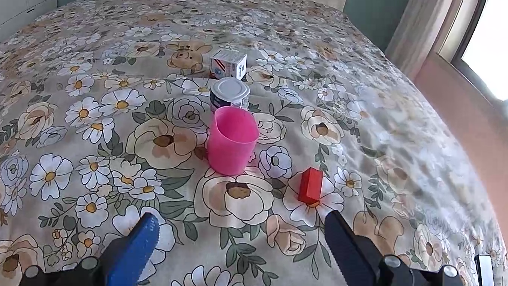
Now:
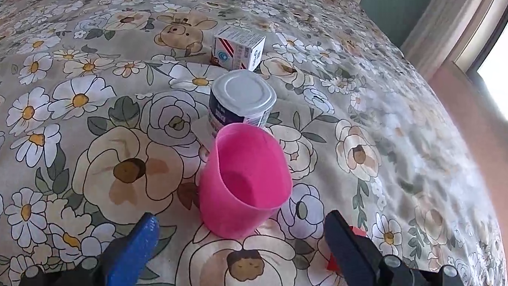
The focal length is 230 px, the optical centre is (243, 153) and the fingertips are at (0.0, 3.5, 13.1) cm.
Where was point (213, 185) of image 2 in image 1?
[214, 137]
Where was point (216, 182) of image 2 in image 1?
[216, 134]
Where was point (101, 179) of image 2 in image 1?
[146, 145]
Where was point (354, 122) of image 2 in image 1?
[318, 108]
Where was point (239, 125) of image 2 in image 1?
[227, 107]
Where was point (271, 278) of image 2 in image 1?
[256, 199]
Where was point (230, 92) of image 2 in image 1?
[221, 89]
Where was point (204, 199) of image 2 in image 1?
[210, 153]
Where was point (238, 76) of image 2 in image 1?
[226, 80]
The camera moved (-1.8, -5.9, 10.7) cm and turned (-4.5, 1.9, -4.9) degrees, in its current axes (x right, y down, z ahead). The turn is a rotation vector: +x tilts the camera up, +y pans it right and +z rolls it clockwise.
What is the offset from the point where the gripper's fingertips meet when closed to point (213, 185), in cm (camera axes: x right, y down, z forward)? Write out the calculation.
Match in image 1: (214, 137)
Lens distortion: small
Without the rotation = (214, 137) rotated by (4.5, -1.9, 4.9) degrees = (208, 116)
Shift in y = 116 - 185 = -69 px
Pixels from centre = 116 - 153 = -37 px
Depth = (focal length * move down - pixels from centre * move ahead) / shift = (230 * (-5.9) - (-37) * 10.7) / (-69) = (-1357 - (-395.9)) / (-69) = -961.1 / (-69) = 13.9 cm
Right of the camera = (x - centre x) * depth / focal length = (213 - 243) * 13.9 / 230 = -1.8 cm
Down from the camera = (y - centre y) * depth / focal length = (185 - 153) * 13.9 / 230 = 1.9 cm
From the fingertips = (right, down, depth) - fingertips = (-1.8, 1.9, 13.9) - (0.0, 3.5, 13.1) = (-1.8, -1.6, 0.8) cm
Is that point where the fingertips would close? maybe
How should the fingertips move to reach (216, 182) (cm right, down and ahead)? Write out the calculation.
Match in image 1: (216, 134)
Lens distortion: small
Without the rotation = (216, 134) rotated by (4.5, -1.9, 4.9) degrees = (210, 113)
Shift in y = 113 - 182 = -69 px
Pixels from centre = 113 - 153 = -40 px
Depth = (focal length * move down - pixels from centre * move ahead) / shift = (230 * (-5.9) - (-40) * 10.7) / (-69) = (-1357 - (-428)) / (-69) = -929 / (-69) = 13.5 cm
Right of the camera = (x - centre x) * depth / focal length = (216 - 243) * 13.5 / 230 = -1.6 cm
Down from the camera = (y - centre y) * depth / focal length = (182 - 153) * 13.5 / 230 = 1.7 cm
From the fingertips = (right, down, depth) - fingertips = (-1.6, 1.7, 13.5) - (0.0, 3.5, 13.1) = (-1.6, -1.8, 0.4) cm
Is that point where the fingertips would close? maybe
